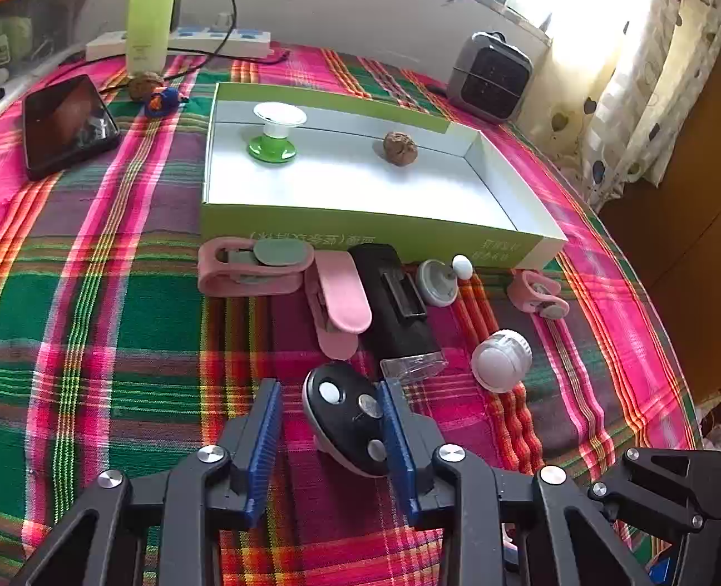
how far the white cap at (500, 360) from the green-and-white knob at (273, 131)
18.4 cm
So how far away from us is the green-and-white knob at (273, 131) in this picture?
19.4 cm
what is distance of the green box at (357, 236) to the camera
15.9 cm
How far does the camera sit from the phone at (65, 123)?
16.1 cm
i need the depth for the walnut at (400, 146)
24.2 cm
Could you tell me how far apart the grey knob at (437, 281) and the walnut at (400, 146) really are?
12.5 cm
Do you think the white cap at (500, 360) or the surface at (540, 187) is closer to the camera?
The white cap at (500, 360)
